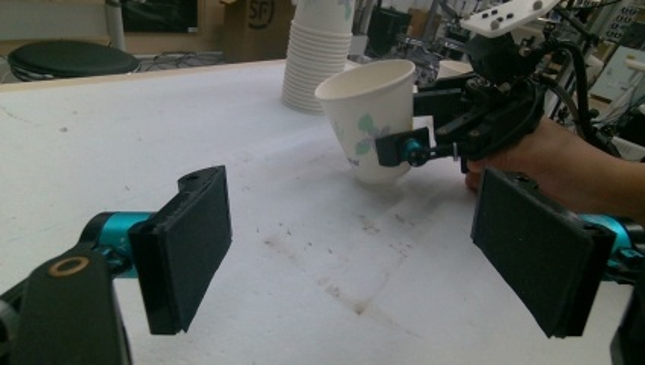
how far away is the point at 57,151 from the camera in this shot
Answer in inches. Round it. 10in.
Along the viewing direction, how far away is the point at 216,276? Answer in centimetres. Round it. 18cm.
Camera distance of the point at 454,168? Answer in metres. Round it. 0.36m.
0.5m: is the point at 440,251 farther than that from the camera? No.
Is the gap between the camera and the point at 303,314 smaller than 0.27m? Yes.
